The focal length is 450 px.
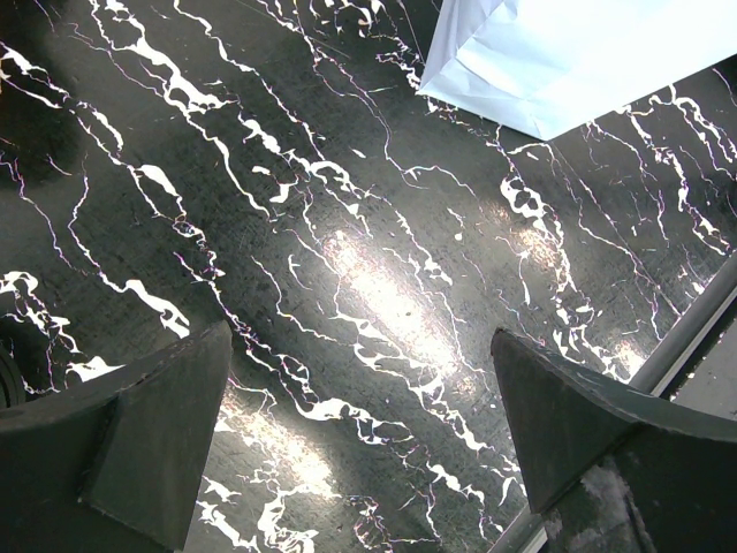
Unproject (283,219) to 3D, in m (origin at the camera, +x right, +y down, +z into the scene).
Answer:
(-0.059, -0.042, 0.305)

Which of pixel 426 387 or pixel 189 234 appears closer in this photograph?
pixel 189 234

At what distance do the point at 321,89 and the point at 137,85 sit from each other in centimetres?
11.8

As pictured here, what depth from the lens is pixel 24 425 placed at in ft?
0.21

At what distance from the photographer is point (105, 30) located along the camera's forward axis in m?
0.28

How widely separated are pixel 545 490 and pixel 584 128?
34.0 centimetres

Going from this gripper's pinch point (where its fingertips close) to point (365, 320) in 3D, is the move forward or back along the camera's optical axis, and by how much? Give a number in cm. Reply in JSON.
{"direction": "forward", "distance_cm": 17.1}

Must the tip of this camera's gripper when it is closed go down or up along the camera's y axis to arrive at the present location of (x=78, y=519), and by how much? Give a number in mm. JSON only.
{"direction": "down", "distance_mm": 19}

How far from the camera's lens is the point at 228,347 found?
14.7 centimetres

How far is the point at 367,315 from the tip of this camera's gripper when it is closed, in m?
0.17

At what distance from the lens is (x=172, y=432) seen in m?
0.10

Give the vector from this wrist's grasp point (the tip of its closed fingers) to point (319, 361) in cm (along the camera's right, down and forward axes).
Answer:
(-3.3, 3.6, 16.3)

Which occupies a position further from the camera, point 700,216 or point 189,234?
point 700,216

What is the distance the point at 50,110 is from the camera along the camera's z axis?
0.27 meters

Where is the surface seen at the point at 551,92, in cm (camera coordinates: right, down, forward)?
(11.4, -11.9, 28.1)

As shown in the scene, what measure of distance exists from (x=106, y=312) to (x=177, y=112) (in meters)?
0.14

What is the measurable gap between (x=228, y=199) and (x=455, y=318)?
0.18m

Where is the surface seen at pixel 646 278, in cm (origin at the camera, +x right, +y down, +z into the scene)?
(23.8, -0.2, 38.3)

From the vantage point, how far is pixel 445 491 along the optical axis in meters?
0.34

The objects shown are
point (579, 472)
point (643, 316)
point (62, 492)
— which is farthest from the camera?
point (643, 316)

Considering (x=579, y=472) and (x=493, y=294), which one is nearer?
(x=579, y=472)

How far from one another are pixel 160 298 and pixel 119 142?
0.10 metres

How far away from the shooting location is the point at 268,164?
0.992 feet

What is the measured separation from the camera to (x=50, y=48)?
0.882ft

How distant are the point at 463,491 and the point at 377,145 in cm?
26.6

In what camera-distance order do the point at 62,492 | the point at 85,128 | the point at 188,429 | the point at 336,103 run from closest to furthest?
the point at 62,492
the point at 188,429
the point at 85,128
the point at 336,103

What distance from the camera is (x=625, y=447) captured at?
2.94 inches
